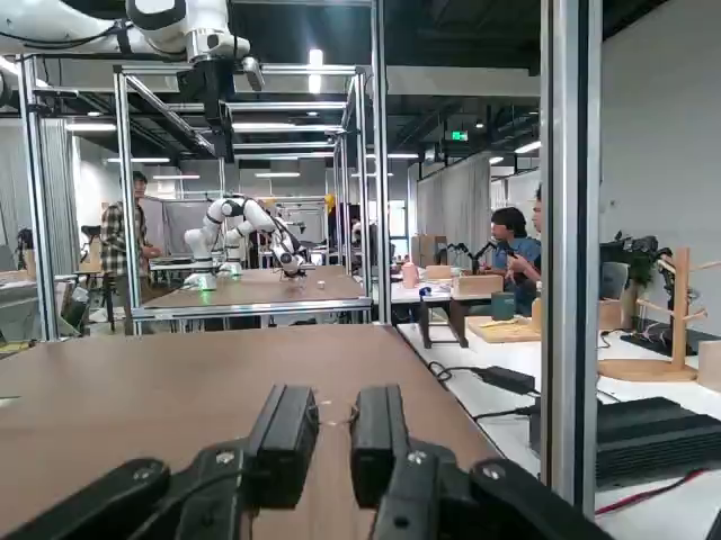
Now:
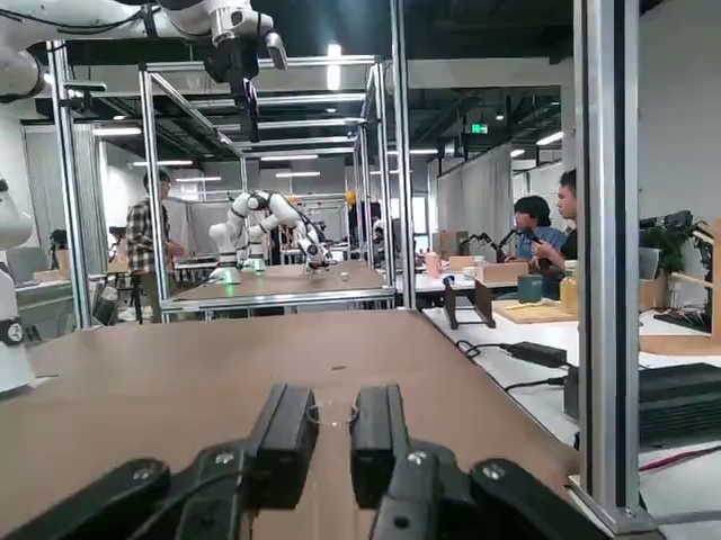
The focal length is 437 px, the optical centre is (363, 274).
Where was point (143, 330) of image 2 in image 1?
[115, 344]
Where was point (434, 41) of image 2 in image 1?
[416, 48]
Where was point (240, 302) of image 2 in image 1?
[215, 310]
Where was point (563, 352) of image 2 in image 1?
[532, 379]
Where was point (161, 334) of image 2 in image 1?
[134, 349]
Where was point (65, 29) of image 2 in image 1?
[33, 44]
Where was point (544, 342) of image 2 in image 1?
[514, 367]
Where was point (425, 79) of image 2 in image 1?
[406, 85]
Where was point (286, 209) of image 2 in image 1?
[261, 216]
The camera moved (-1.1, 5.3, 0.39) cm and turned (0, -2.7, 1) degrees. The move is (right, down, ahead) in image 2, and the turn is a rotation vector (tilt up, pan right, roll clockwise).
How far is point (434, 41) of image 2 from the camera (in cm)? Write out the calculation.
In image 1: (416, 48)
Lens distortion: small
Corrected for the turn = (416, 48) rotated by (0, 2.7, -1) degrees = (433, 45)
Parallax in y = 45 − 41 = 4 px, too small to triangulate
Estimated depth ≈ 508.8 cm
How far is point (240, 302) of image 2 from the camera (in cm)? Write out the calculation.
In image 1: (215, 310)
Lens distortion: small
Corrected for the turn = (215, 310) rotated by (0, 2.7, -1) degrees = (238, 312)
Parallax in y = 312 − 302 = 10 px
Pixels from centre = 312 − 274 = 38 px
Depth = (focal length × move down − pixels from centre × move ahead) ÷ parallax = (437 × 5.3 − 38 × 0.39) ÷ 10 = (2316.1 − 14.82) ÷ 10 = 2301.28 ÷ 10 = 230.1 cm
